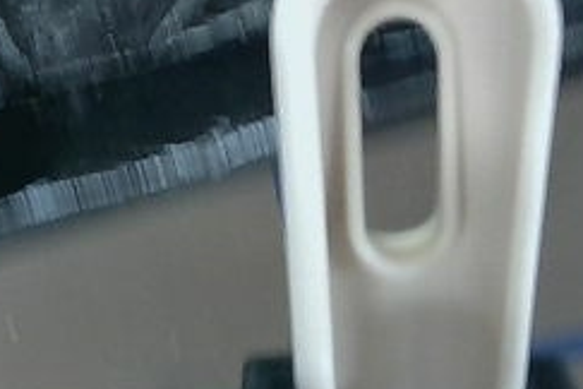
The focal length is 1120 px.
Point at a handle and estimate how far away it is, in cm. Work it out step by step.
Location: (413, 318)
Opposite edges: (291, 295), (531, 295)
Size in pixels = 531 - 291 = 240 px
Actual size ≈ 3.2 cm
Distance = focal length * actual size / size in pixels = 1120 * 3.2 / 240 = 14.9 cm
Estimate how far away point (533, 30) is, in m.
0.13
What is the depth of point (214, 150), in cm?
28.9
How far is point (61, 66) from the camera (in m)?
0.36
